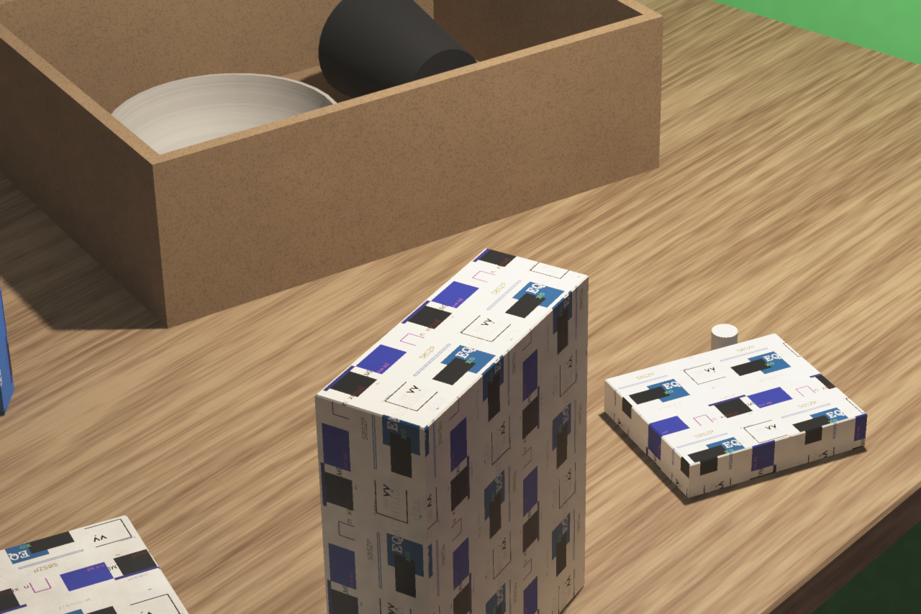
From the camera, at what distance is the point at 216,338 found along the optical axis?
153.4 cm

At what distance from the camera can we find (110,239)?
1.587m

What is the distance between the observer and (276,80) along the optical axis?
5.687 ft

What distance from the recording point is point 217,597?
1298 mm

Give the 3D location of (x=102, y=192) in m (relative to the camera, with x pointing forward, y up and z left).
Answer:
(1.573, 0.076, 0.237)

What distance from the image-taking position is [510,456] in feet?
3.851

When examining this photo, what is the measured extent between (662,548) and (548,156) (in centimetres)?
41.6

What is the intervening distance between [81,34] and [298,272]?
0.981 feet

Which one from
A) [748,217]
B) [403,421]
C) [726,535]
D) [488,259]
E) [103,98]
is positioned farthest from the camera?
[103,98]

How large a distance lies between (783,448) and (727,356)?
3.67 inches

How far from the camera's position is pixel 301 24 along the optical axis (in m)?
1.857

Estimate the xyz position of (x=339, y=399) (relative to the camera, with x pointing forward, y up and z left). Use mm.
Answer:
(1106, -43, 56)

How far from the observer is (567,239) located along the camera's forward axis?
1.639 meters

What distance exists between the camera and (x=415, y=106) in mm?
1580

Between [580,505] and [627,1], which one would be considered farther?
[627,1]

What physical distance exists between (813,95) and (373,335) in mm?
478

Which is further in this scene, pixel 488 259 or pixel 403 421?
pixel 488 259

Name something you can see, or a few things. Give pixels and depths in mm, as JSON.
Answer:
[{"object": "cup", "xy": [384, 46], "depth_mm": 1739}]
